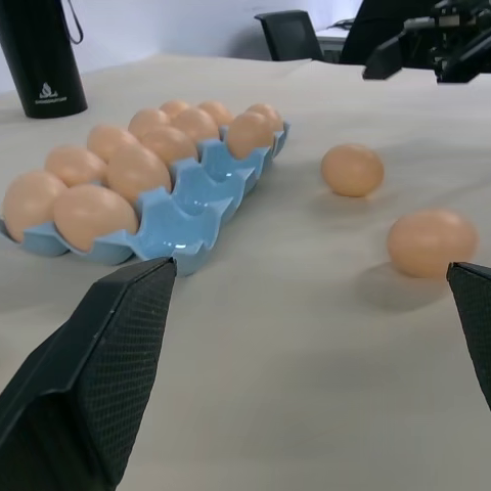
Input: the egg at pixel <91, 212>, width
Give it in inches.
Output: 1.6
